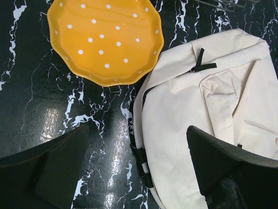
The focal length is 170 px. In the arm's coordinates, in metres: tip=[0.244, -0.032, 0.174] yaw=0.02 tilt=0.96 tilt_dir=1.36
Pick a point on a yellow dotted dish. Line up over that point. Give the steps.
Yellow dotted dish: at (106, 39)
Spot straight below the gripper: (109, 121)
Error right in the image ≈ -0.010 m
Error up in the image ≈ 0.146 m
Image right, in the arm's axes = (cos(yaw), sin(yaw)) = (cos(0.02), sin(0.02)) = (1.000, 0.020)
Image up, in the arm's axes = (-sin(yaw), cos(yaw)) = (-0.020, 1.000)
Move = error right × image right + error up × image up = -0.010 × (1.000, 0.020) + 0.146 × (-0.020, 1.000) = (-0.013, 0.146) m
Goal = tip + move = (0.244, -0.032) + (-0.013, 0.146) = (0.231, 0.114) m
Distance to move = √((-0.013)² + 0.146²) = 0.147 m
Lined up already (within 0.02 m)? 0.147 ≥ 0.02, so no
